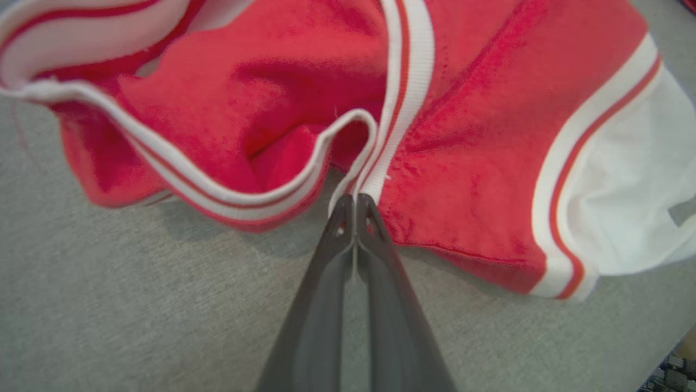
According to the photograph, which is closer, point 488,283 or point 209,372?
point 209,372

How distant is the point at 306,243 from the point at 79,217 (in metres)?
0.104

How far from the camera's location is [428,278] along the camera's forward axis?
119mm

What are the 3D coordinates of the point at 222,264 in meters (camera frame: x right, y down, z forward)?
(-0.054, 0.034, 0.114)

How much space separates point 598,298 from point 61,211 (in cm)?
26.4

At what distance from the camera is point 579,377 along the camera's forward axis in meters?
0.120

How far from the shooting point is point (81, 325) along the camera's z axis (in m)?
0.102

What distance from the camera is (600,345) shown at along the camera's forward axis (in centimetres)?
12.4

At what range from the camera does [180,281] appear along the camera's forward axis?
0.110m

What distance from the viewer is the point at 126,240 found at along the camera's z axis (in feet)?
0.373

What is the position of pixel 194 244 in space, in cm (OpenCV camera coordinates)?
(-6.7, 2.5, 11.5)

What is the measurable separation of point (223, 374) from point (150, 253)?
5.9 cm

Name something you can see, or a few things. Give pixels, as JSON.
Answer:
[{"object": "jersey", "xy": [462, 136]}]

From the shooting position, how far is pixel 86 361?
0.322 ft

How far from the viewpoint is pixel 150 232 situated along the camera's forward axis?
0.379 ft
